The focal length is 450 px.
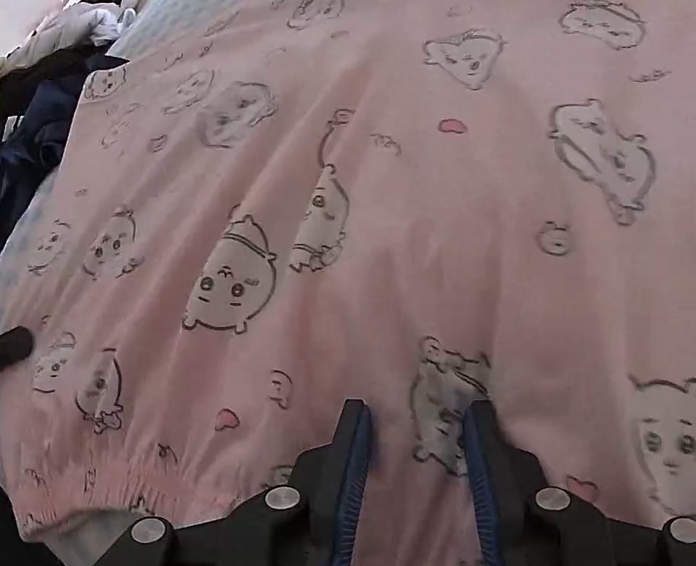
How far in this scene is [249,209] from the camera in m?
0.195

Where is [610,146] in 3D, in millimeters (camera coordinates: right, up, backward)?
(94, 51, -138)

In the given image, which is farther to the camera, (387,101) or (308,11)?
(308,11)

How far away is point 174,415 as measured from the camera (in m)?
0.170

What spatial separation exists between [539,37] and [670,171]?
0.104 metres

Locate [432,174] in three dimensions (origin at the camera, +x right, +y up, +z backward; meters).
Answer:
(0.031, 0.041, -0.163)

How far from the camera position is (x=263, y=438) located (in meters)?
0.145

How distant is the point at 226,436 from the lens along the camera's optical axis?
153 mm

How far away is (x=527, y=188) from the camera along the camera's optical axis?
144mm

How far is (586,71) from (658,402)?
5.56 inches

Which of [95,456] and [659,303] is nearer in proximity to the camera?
[659,303]

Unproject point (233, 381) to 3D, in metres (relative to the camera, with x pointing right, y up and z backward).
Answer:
(-0.043, -0.036, -0.162)

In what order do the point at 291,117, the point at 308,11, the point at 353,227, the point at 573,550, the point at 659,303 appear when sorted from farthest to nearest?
the point at 308,11 > the point at 291,117 > the point at 353,227 > the point at 659,303 > the point at 573,550

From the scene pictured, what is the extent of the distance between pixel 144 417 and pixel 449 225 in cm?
15.0

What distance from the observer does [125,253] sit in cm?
23.9

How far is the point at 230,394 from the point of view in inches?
6.32

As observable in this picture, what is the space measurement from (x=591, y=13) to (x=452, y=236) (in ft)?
0.518

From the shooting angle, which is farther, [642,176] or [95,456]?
[95,456]

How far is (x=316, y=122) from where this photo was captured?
8.30 inches

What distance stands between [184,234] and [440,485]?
0.167m

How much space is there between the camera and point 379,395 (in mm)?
137

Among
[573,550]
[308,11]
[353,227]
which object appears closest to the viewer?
[573,550]

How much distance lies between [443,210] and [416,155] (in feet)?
0.109
